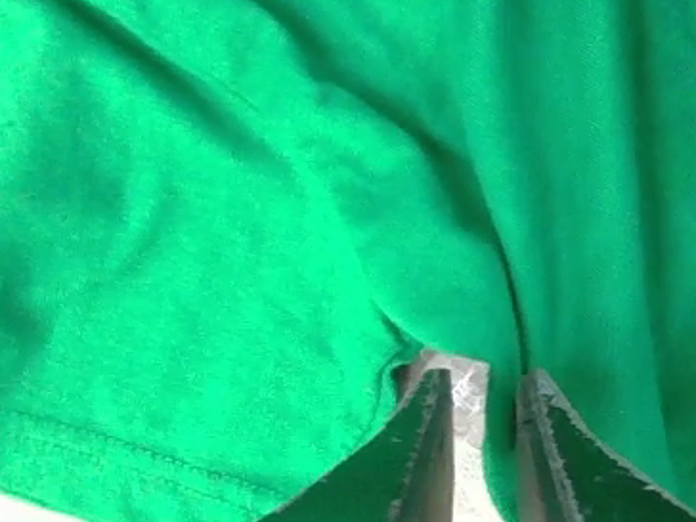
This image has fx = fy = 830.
### How far does pixel (501, 379) lie from the point of view of this shot, in cm?
15.9

### Camera distance of pixel (463, 396), in cm?
17.4

### Can you estimate how far pixel (501, 379) is from pixel (652, 461), in cm?
3.6

### Estimate the distance that separates pixel (289, 259) and pixel (50, 2). Report lengths in cm.
7.4

